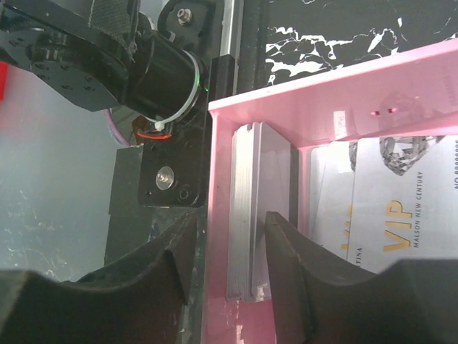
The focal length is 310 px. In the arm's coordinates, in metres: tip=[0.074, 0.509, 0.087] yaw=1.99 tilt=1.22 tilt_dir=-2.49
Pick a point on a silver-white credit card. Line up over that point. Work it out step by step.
Silver-white credit card: at (411, 221)
Spot straight below the gripper: (217, 214)
Gap right in the image ≈ 0.078 m
Gap up in the image ≈ -0.003 m
Image right, in the arm's axes = (cos(yaw), sin(yaw)) = (cos(1.99), sin(1.99)) = (-0.407, 0.913)
Image up, in the arm's axes = (-sin(yaw), cos(yaw)) = (-0.913, -0.407)
Move = gap right × image right + gap up × image up = 0.078 × (-0.407, 0.913) + (-0.003) × (-0.913, -0.407) = (-0.029, 0.072) m
Target = tip + move = (0.074, 0.509) + (-0.029, 0.072) = (0.045, 0.581) m
Distance to move = √((-0.029)² + 0.072²) = 0.078 m
Lined up before moving (within 0.02 m)? 0.078 ≥ 0.02, so no
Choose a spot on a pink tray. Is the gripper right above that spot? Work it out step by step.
Pink tray: at (456, 87)
Spot straight below the gripper: (217, 214)
Gap right in the image ≈ 0.103 m
Gap up in the image ≈ 0.042 m
Image right, in the arm's axes = (cos(yaw), sin(yaw)) = (cos(1.99), sin(1.99)) = (-0.407, 0.913)
Image up, in the arm's axes = (-sin(yaw), cos(yaw)) = (-0.913, -0.407)
Move = gap right × image right + gap up × image up = 0.103 × (-0.407, 0.913) + 0.042 × (-0.913, -0.407) = (-0.080, 0.077) m
Target = tip + move = (0.074, 0.509) + (-0.080, 0.077) = (-0.006, 0.586) m
Distance to move = √((-0.080)² + 0.077²) = 0.111 m
Lined up (within 0.02 m)? 0.111 ≥ 0.02, so no
